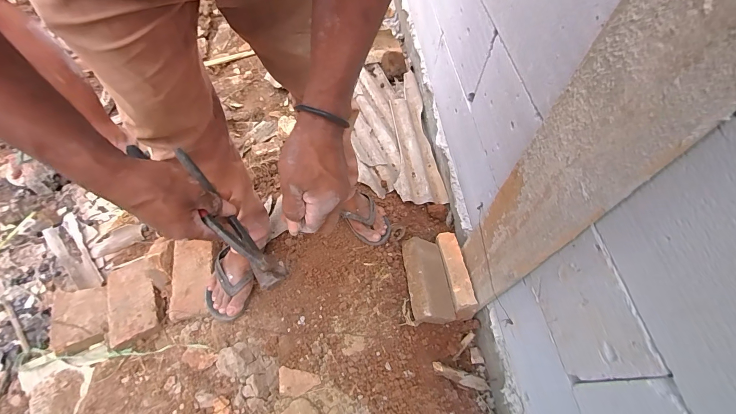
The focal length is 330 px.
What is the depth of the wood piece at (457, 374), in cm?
74.7
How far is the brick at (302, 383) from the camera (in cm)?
66.5
